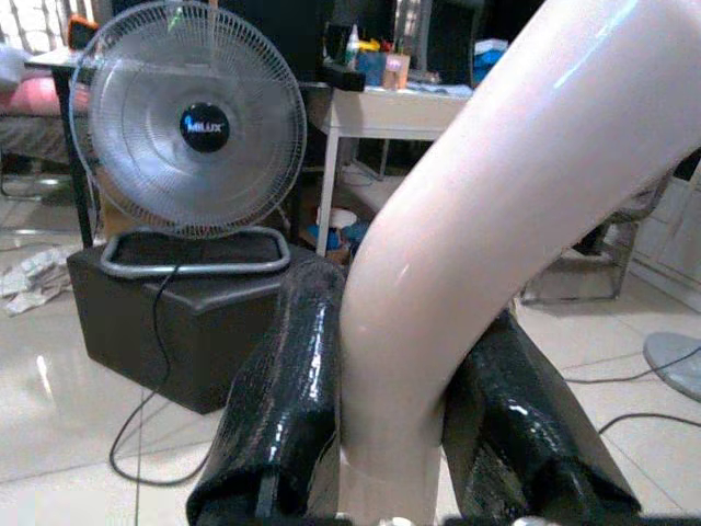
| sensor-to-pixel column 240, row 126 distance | 883 millimetres. |
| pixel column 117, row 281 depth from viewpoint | 910 millimetres. |
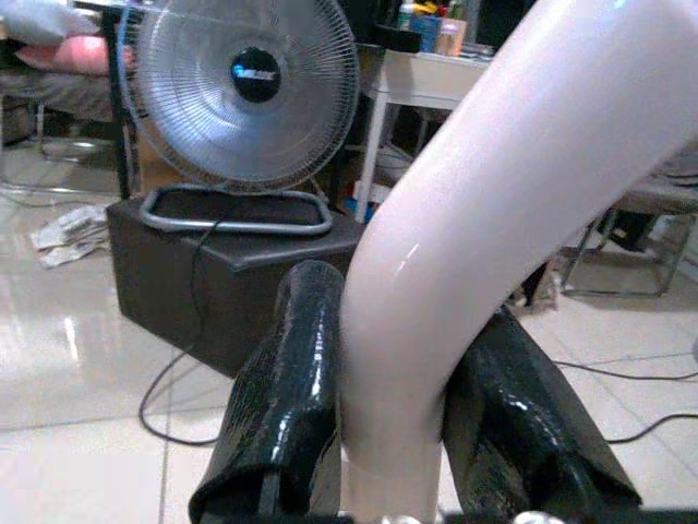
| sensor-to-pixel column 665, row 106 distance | 84 millimetres. |
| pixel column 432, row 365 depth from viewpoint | 66 millimetres. |
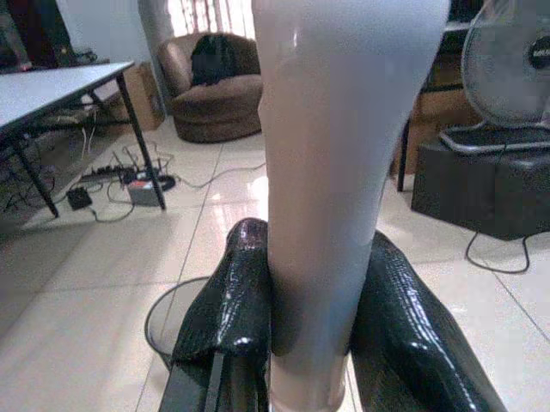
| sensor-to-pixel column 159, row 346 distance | 786 millimetres. |
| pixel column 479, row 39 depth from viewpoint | 1042 millimetres. |
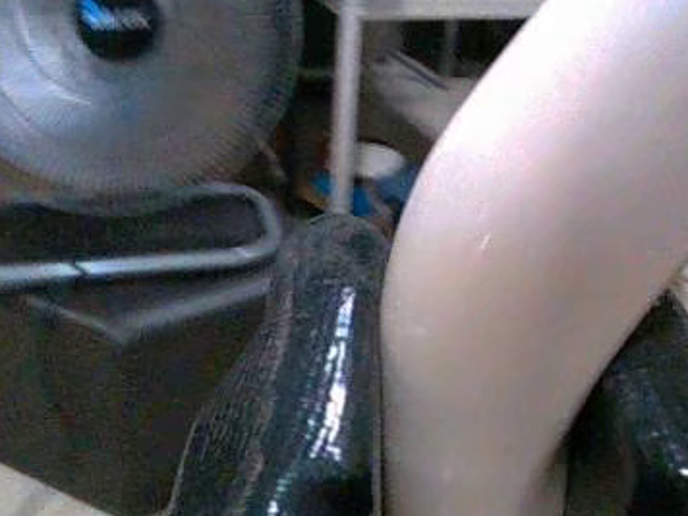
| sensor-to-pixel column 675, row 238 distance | 63 millimetres. |
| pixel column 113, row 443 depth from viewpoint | 960 millimetres. |
